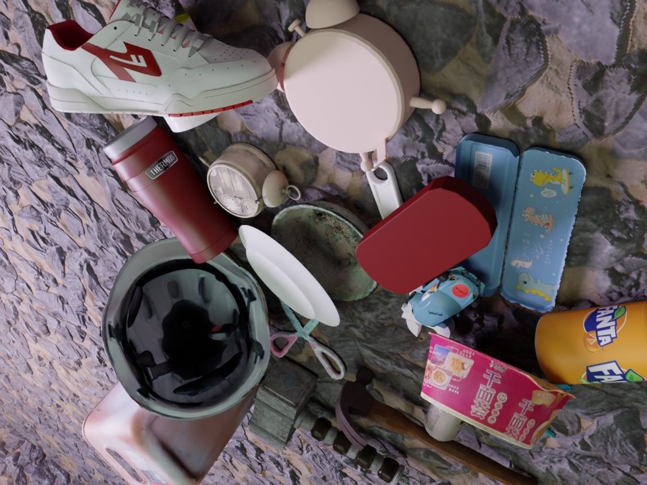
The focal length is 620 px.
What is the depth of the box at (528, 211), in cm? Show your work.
Edge pixels: (531, 147), (531, 310)
Real size across the view ≈ 17.3 cm
Size in the image = 310 - 147 = 163 px
Distance = focal length · real size / size in the image = 620 · 17.3 / 163 = 65.8 cm
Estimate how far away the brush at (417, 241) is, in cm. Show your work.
Edge pixels: (373, 279), (483, 195)
Real size across the view ≈ 15.0 cm
Size in the image = √((483 - 373)² + (279 - 195)²) = 138 px
Distance = focal length · real size / size in the image = 620 · 15.0 / 138 = 67.4 cm
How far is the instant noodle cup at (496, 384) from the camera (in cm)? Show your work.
Edge pixels: (430, 335), (574, 398)
Real size across the view ≈ 18.3 cm
Size in the image = √((574 - 430)² + (398 - 335)²) = 157 px
Distance = focal length · real size / size in the image = 620 · 18.3 / 157 = 72.3 cm
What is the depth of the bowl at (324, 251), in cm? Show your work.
Edge pixels: (287, 206), (371, 294)
Real size across the view ≈ 15.6 cm
Size in the image = √((371 - 287)² + (294 - 206)²) = 122 px
Distance = focal length · real size / size in the image = 620 · 15.6 / 122 = 79.3 cm
